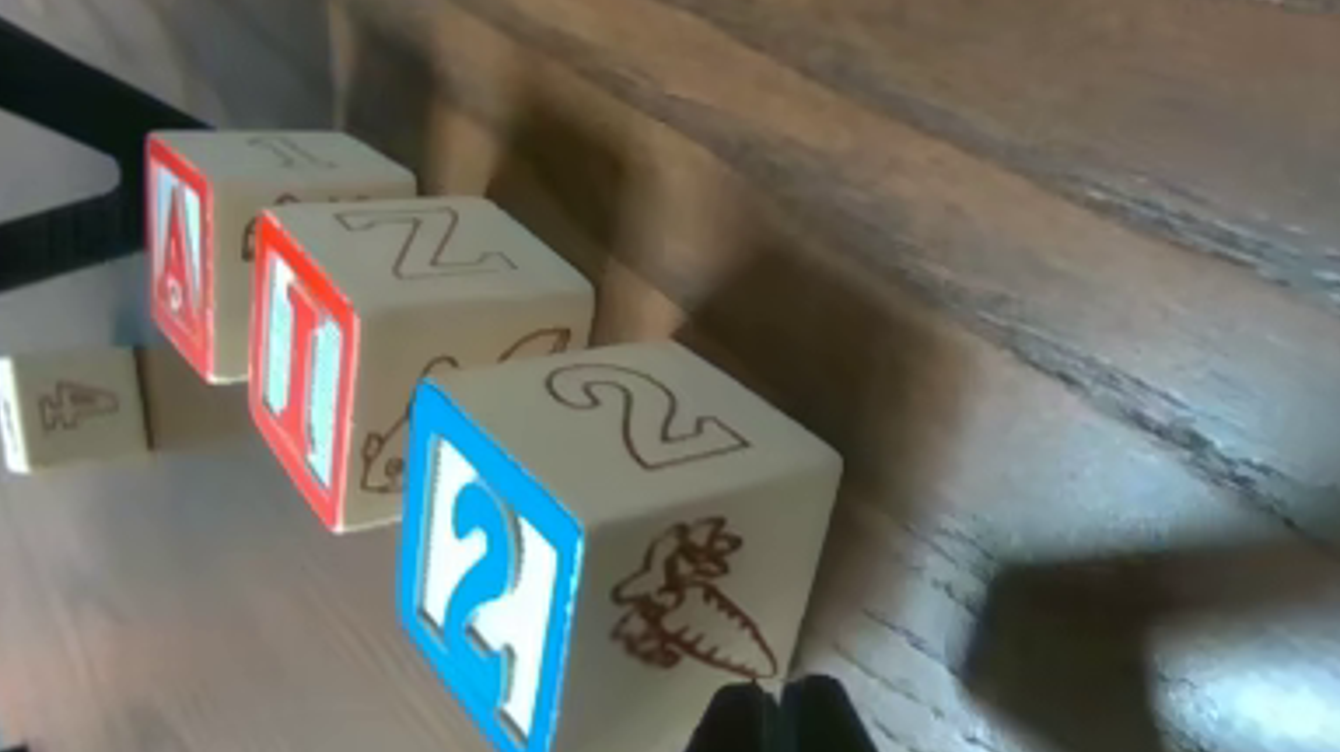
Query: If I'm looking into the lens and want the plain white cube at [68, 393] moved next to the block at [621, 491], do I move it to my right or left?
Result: Left
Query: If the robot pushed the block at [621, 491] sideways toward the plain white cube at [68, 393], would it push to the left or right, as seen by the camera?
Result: Left
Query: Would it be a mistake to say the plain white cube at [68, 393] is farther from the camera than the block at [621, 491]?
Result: No
